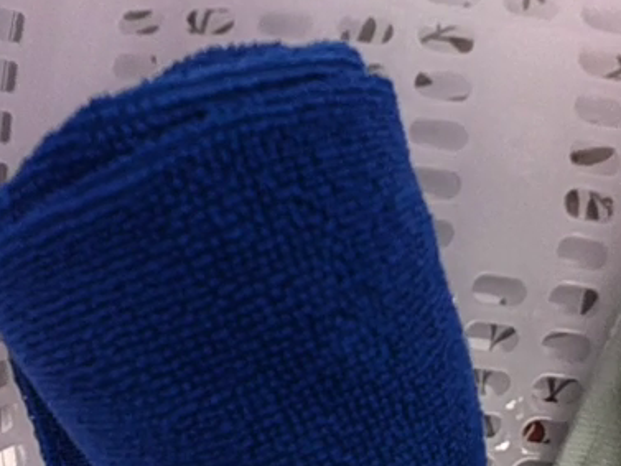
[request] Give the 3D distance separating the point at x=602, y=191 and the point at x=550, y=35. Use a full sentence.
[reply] The Euclidean distance from the point at x=602, y=191 to the point at x=550, y=35 measures 0.033 m.
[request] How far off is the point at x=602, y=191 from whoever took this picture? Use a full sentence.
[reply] The distance between the lens and the point at x=602, y=191 is 0.102 m.
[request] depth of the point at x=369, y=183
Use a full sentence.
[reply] Along the camera's viewing axis, the point at x=369, y=183 is 0.057 m out.
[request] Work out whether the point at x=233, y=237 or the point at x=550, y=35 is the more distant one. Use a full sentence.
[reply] When the point at x=233, y=237 and the point at x=550, y=35 are compared by camera distance, the farther is the point at x=550, y=35.
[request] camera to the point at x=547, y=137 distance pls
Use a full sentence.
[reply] The picture puts the point at x=547, y=137 at a depth of 0.103 m.
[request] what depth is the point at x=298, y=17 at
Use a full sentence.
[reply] The picture puts the point at x=298, y=17 at a depth of 0.108 m.
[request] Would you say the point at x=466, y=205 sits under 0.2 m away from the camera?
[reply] Yes
